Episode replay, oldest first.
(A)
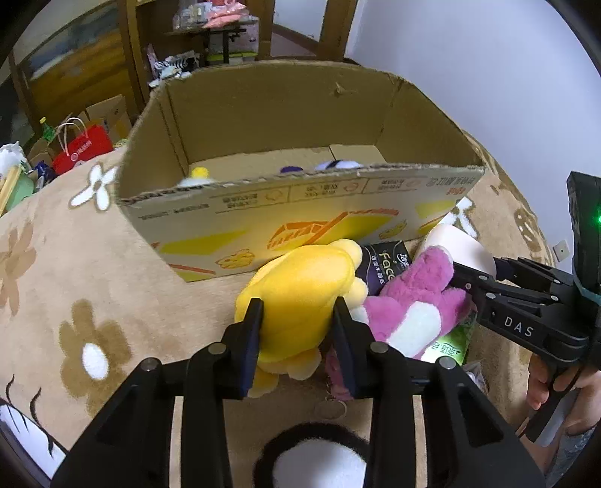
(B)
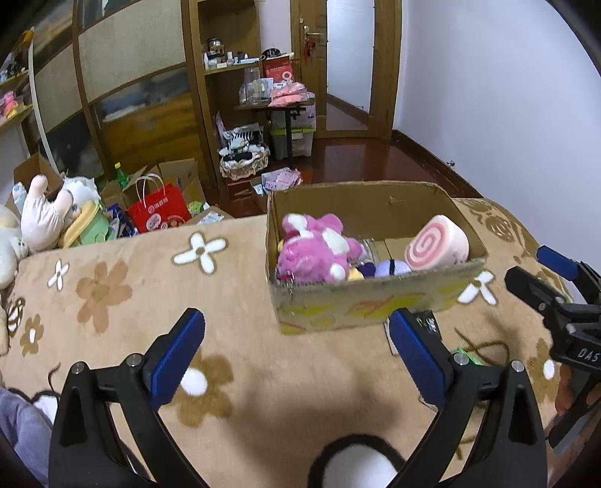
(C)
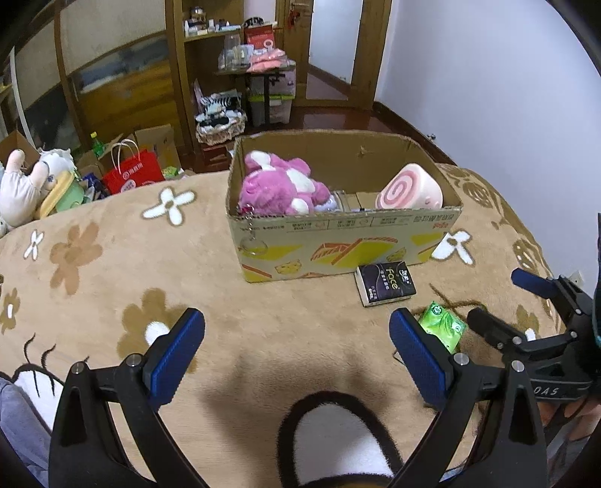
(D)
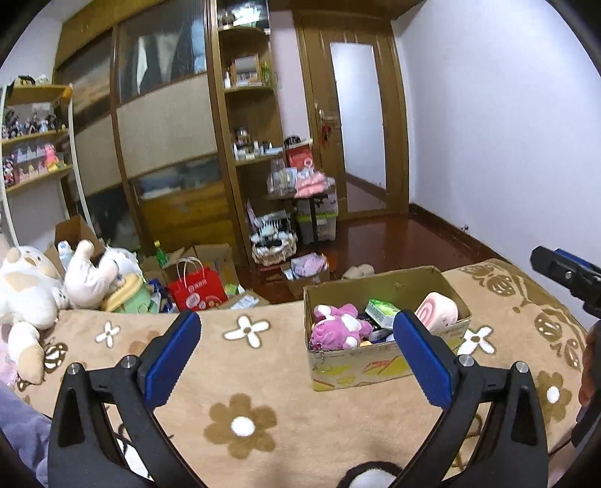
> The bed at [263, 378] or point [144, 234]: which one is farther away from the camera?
point [144, 234]
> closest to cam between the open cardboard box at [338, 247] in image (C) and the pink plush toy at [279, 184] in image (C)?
pink plush toy
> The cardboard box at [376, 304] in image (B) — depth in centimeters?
22.5
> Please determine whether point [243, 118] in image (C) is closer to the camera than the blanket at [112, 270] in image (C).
No
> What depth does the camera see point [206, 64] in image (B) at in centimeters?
81.5
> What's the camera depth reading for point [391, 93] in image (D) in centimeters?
162.6
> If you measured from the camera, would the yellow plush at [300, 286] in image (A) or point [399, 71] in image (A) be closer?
yellow plush at [300, 286] in image (A)
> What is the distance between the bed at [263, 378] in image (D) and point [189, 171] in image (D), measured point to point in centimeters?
131.0
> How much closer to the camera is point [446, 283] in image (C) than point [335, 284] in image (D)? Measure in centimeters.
11.5
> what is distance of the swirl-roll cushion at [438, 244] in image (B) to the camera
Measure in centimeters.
22.7
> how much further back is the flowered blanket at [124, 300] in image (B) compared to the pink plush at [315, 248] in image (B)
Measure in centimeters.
10.3
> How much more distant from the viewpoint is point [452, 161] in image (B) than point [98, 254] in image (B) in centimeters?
93.9
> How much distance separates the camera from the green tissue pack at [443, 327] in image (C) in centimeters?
20.0
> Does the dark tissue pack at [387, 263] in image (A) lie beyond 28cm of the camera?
No
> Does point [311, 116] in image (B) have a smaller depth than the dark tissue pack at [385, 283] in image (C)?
No
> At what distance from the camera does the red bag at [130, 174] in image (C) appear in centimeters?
68.5
